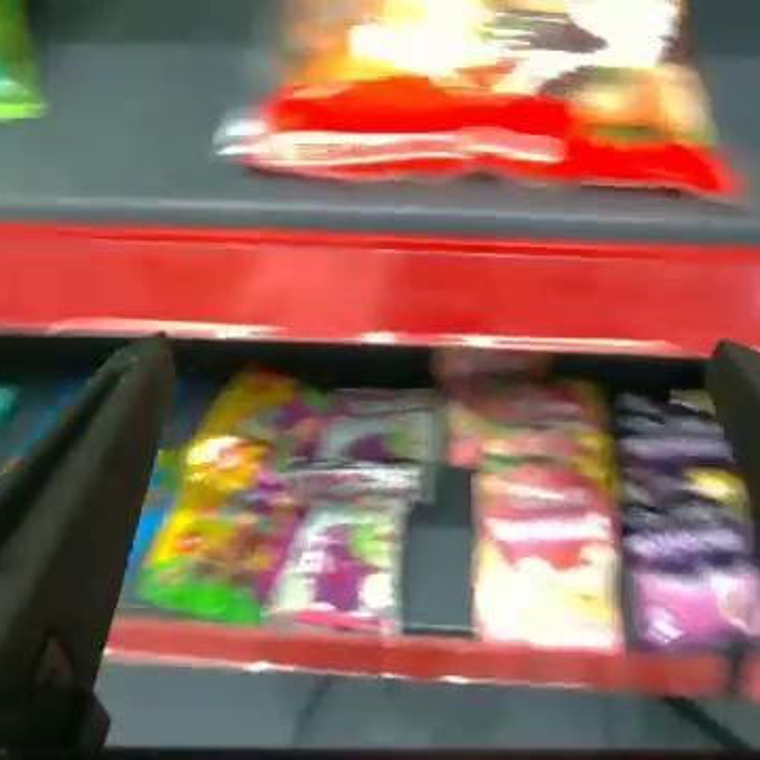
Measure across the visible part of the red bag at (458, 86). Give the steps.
True size ≈ 15.0 cm
Endpoints: (284, 79), (706, 98)
Size in the image = √((706 − 284)² + (98 − 79)²) = 422 px
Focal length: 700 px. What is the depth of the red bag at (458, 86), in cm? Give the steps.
Depth = focal length × true size ÷ size in the image = 700 × 15.0 ÷ 422 = 24.9 cm
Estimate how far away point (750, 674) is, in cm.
56.4
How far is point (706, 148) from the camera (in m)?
0.247
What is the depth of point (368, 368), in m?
0.729
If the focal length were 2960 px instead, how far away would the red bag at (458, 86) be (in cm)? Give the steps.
Depth = focal length × true size ÷ size in the image = 2960 × 15.0 ÷ 422 = 105.2 cm
